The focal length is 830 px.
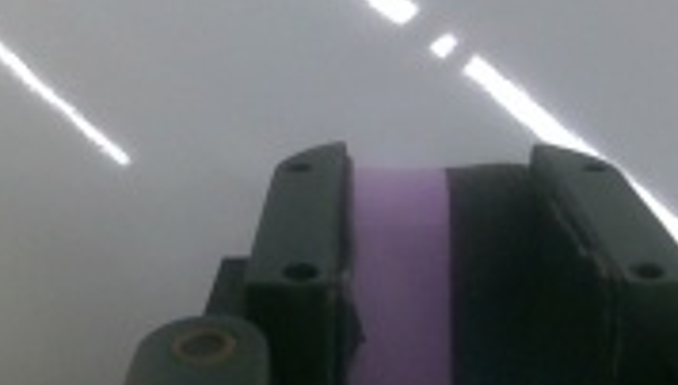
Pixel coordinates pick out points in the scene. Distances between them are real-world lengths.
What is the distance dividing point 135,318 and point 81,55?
48 millimetres

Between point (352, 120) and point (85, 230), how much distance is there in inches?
2.00

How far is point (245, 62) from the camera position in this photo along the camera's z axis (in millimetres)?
149

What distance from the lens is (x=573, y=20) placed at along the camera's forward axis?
0.149 meters

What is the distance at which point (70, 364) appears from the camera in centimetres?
14.6

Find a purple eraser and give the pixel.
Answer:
(405,352)

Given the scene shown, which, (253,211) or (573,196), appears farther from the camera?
(253,211)

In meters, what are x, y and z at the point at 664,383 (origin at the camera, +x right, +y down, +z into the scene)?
(0.030, 0.017, 0.075)

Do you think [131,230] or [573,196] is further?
[131,230]

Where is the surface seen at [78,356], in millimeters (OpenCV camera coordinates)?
(-45, 28, 146)

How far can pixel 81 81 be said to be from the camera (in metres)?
0.150

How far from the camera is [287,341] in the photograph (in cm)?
7.6

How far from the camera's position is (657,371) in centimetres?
7.5

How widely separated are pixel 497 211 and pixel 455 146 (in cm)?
5.0

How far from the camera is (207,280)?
0.481 ft

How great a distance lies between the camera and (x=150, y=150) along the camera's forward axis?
0.149 m

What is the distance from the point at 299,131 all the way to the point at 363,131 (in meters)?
0.012
